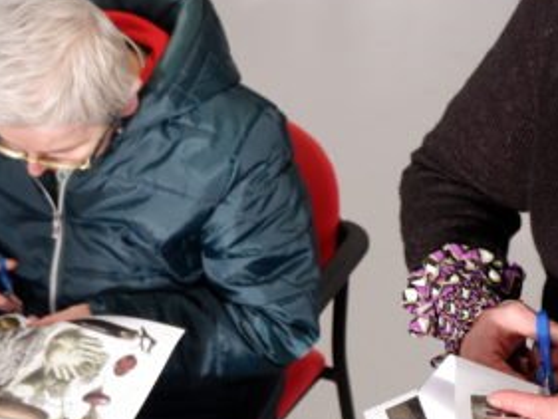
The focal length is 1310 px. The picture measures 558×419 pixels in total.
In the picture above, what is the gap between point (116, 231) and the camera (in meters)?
2.03

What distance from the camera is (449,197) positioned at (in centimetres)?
163

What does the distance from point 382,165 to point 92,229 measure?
164cm

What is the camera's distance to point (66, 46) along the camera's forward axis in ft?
6.10

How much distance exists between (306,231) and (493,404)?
2.31 feet

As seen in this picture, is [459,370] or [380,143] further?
[380,143]

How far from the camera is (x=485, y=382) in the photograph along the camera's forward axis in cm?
135

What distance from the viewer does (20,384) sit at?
1.73 m

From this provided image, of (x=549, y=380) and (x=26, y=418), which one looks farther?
(x=26, y=418)

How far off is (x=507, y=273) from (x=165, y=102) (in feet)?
1.99

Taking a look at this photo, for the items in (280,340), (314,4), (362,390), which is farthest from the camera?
(314,4)

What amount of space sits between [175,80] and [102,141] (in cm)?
14

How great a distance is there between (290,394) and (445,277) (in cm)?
70

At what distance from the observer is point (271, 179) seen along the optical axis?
1944 millimetres

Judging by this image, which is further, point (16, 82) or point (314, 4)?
point (314, 4)

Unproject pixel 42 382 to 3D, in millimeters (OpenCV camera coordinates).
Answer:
(-306, 224, 1724)

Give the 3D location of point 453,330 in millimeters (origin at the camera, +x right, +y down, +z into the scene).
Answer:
(202, 140, 1509)

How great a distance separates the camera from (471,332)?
149cm

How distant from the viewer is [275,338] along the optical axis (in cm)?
199

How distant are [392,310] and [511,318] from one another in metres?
1.69

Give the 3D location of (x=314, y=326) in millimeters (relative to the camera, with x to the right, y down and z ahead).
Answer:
(55, 180, 2013)

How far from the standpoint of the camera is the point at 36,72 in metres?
1.85

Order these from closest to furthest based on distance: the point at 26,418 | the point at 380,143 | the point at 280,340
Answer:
the point at 26,418 < the point at 280,340 < the point at 380,143
